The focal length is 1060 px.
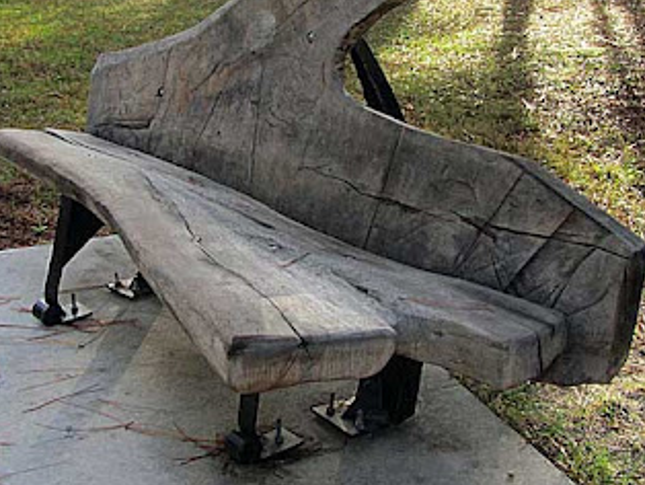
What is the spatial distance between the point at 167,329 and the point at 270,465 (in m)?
0.72

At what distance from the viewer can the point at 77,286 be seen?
314 cm

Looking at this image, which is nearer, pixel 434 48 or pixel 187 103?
pixel 187 103

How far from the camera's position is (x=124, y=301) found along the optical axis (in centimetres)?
305

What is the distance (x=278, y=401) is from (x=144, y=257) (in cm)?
77

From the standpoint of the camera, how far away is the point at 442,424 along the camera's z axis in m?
2.45

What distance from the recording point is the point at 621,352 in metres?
1.86

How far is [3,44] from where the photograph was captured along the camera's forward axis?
6853mm

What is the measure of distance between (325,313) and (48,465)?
872 millimetres

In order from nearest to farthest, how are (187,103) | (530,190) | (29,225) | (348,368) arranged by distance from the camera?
(348,368)
(530,190)
(187,103)
(29,225)

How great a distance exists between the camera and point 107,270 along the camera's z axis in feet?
10.7

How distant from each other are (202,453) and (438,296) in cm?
70

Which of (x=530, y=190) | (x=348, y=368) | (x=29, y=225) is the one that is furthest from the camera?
(x=29, y=225)

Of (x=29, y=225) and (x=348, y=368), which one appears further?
(x=29, y=225)

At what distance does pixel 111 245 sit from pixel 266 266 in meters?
1.61

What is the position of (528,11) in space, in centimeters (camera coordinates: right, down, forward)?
(150, -168, 762)

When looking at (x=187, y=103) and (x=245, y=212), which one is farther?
(x=187, y=103)

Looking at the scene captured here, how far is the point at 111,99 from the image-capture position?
316cm

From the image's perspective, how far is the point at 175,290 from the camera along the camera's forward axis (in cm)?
176

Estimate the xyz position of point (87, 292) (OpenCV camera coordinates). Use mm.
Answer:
(-693, 147, 3105)

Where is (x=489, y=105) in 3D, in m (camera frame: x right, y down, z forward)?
(0.82, -0.67, 5.14)

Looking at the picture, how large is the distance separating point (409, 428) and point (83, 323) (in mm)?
997

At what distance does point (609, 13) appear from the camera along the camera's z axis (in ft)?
24.2
